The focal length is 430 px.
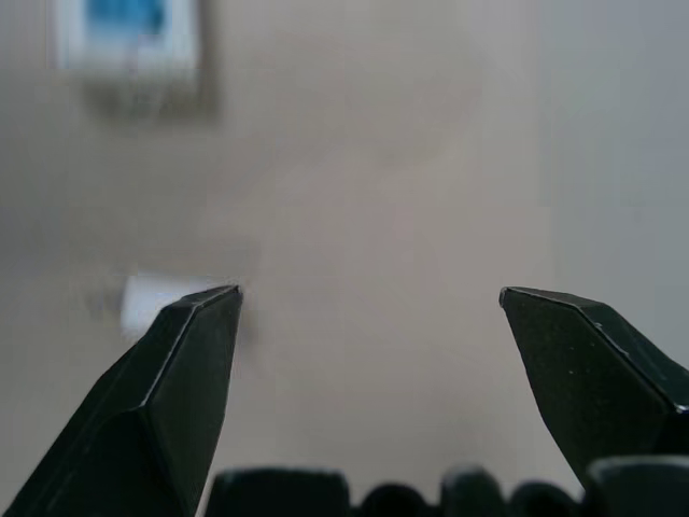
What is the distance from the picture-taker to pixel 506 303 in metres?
0.103

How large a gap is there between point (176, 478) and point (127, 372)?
18 mm

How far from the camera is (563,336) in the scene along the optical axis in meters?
0.078

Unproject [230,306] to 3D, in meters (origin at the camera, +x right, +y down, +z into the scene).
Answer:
(-0.025, 0.011, 0.098)

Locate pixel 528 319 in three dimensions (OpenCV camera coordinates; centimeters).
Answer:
(4.1, 1.3, 9.2)

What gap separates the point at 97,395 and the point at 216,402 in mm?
28

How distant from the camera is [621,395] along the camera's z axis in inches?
2.52

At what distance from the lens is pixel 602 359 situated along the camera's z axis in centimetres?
6.8

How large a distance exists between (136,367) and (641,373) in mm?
75

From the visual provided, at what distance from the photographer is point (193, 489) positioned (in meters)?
0.071

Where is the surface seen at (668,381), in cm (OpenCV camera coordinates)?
(4.7, 1.8, 6.0)

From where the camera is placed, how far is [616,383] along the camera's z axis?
6.5 cm

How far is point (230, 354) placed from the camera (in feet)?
0.323

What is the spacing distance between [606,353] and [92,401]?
0.079 meters

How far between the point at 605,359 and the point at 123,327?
20.7 cm

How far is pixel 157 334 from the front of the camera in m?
0.070

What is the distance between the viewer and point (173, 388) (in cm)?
6.5
